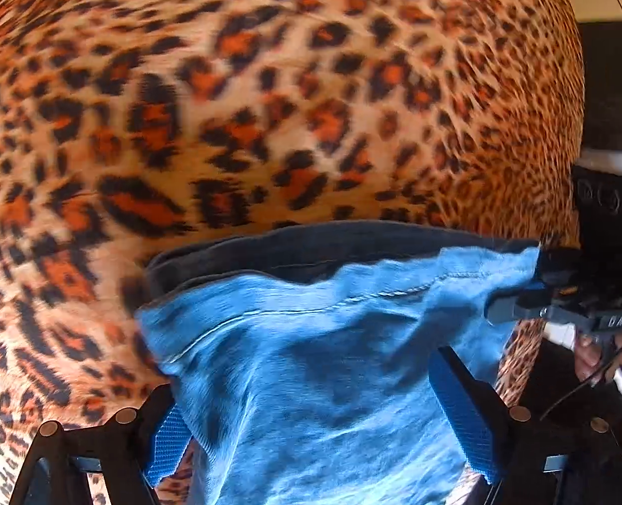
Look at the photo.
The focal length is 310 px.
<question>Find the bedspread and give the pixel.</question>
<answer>(218, 90)</answer>
